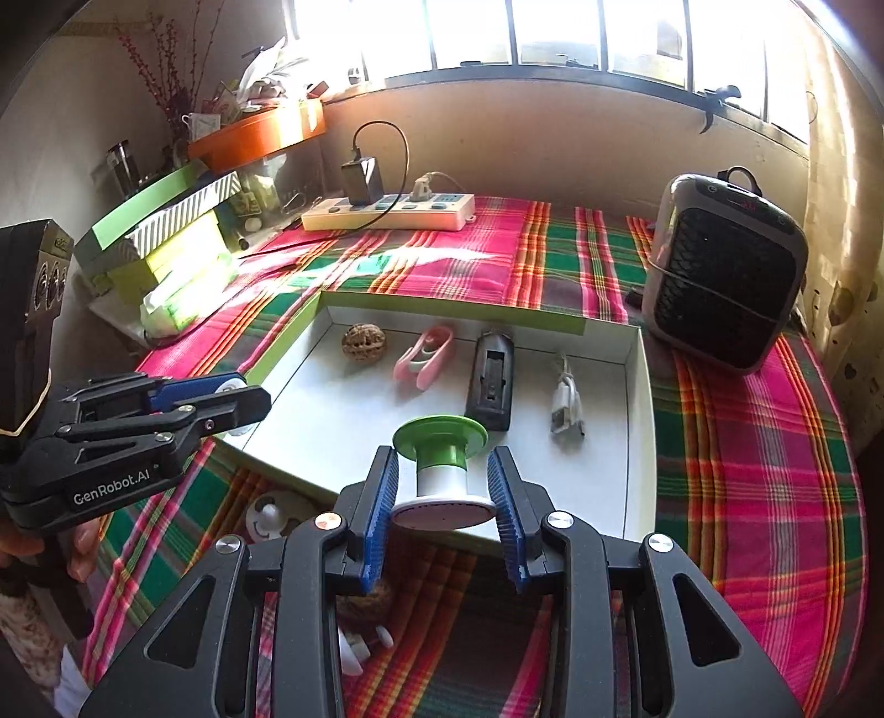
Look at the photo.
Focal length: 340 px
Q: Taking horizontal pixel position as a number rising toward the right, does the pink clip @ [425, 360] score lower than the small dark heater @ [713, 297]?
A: yes
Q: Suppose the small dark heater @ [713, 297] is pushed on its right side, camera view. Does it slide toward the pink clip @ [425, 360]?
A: yes
